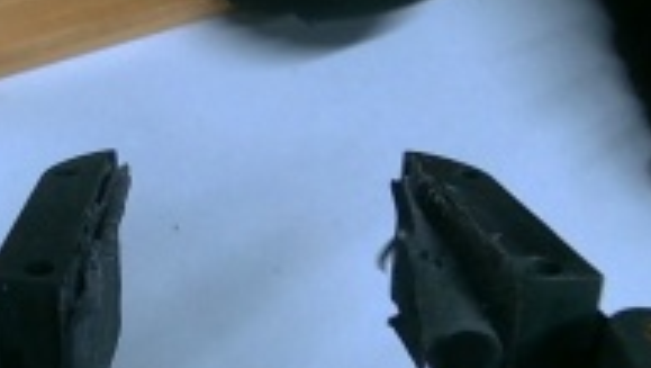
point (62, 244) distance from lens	76mm
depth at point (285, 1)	197mm
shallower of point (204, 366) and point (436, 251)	point (436, 251)
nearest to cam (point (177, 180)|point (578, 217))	point (177, 180)
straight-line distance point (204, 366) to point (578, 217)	118mm
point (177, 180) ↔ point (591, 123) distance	137mm
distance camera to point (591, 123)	244mm
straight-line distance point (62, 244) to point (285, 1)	134mm
